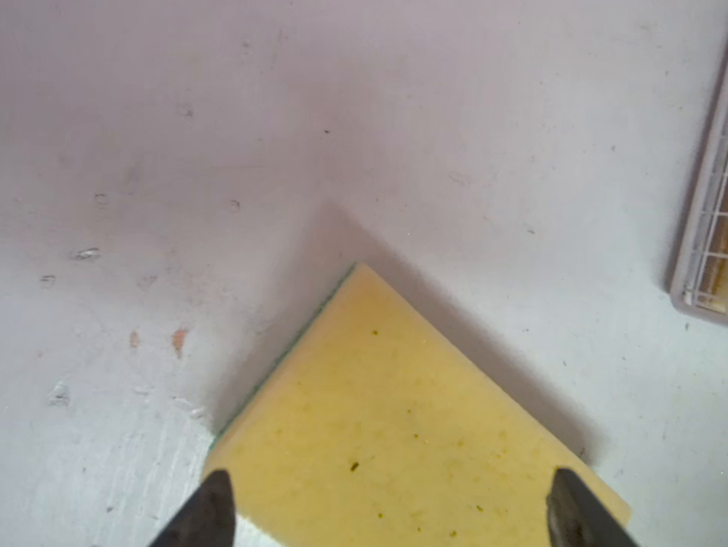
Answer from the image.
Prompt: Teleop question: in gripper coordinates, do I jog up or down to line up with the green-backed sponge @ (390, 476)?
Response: down

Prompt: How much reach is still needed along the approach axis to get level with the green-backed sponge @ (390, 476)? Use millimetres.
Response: 35 millimetres

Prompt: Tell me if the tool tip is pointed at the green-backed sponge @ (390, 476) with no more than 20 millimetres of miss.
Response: no

